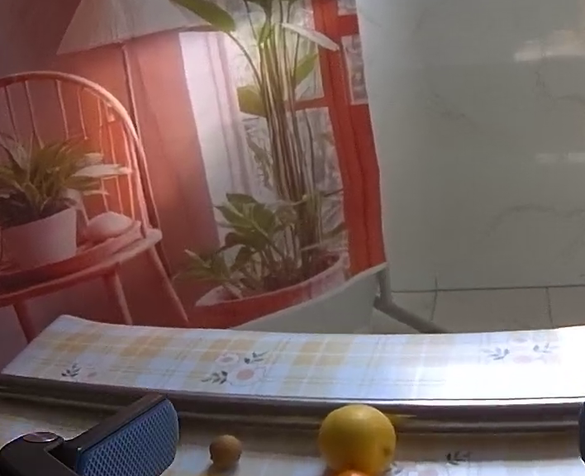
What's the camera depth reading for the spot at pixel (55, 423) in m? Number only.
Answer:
0.57
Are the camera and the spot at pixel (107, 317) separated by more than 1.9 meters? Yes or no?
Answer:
no
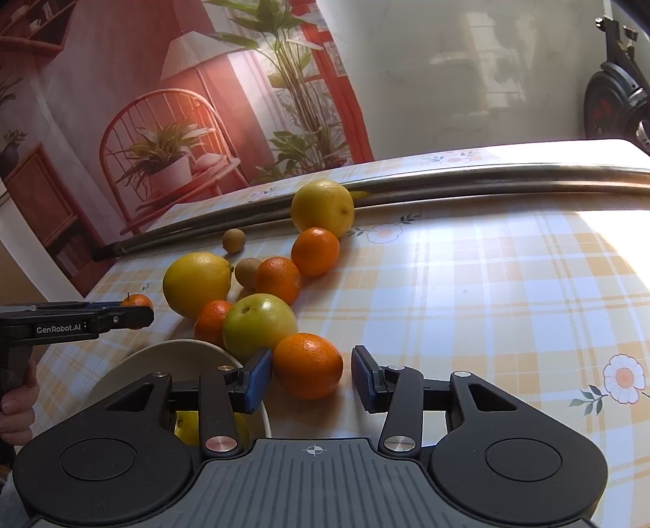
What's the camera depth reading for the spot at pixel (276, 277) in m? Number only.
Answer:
0.21
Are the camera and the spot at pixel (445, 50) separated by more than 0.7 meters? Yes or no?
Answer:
yes
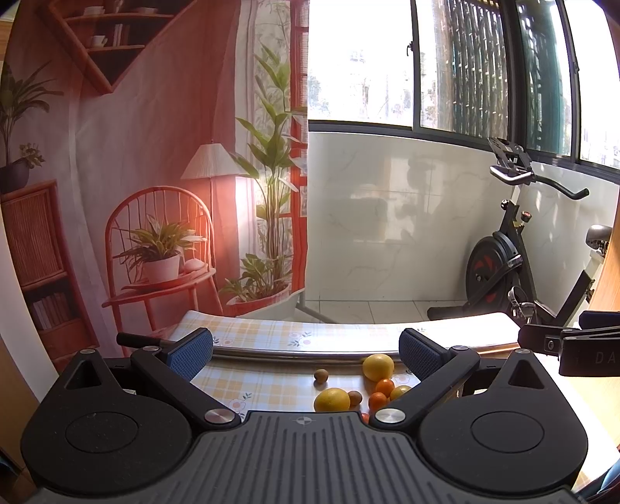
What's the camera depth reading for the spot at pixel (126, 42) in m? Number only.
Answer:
0.58
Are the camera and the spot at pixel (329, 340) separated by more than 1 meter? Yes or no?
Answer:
no
